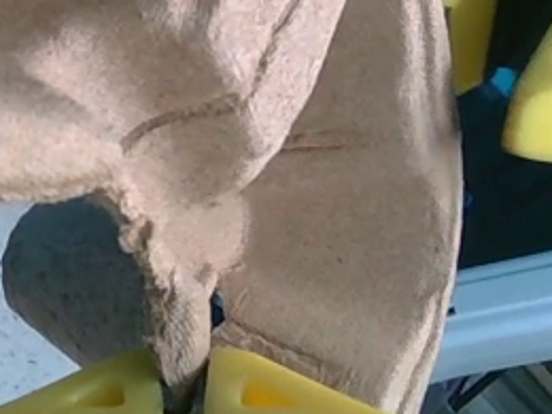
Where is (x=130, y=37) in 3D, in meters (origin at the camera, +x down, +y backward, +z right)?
(-0.016, -0.076, -0.014)

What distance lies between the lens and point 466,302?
49.7 cm

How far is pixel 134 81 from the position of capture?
0.258 feet

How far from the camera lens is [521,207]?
0.78 meters

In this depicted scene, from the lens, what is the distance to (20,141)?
0.06 metres

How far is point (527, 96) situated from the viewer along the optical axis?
15.5 centimetres

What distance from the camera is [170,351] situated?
0.08 metres

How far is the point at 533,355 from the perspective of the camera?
0.50 meters

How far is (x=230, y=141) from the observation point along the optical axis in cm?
8.6

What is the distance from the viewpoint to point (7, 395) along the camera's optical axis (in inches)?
20.06
